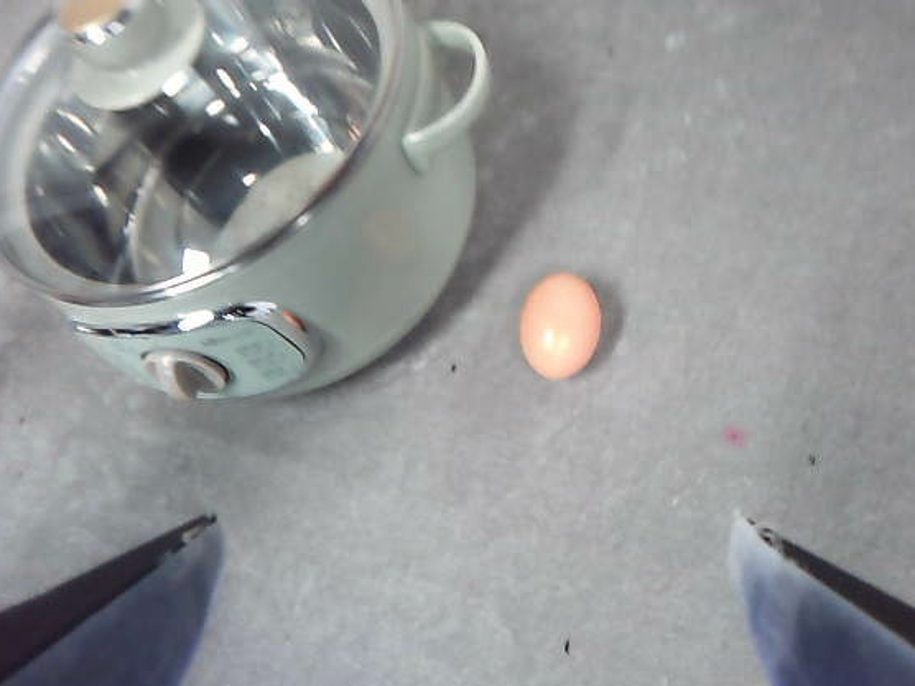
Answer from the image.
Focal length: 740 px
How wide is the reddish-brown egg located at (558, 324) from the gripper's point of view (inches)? 1.7 in
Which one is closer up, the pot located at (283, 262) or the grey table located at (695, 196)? the pot
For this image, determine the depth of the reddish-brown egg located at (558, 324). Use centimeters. 37.6 cm
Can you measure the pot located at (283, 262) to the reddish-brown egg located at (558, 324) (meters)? 0.137 m
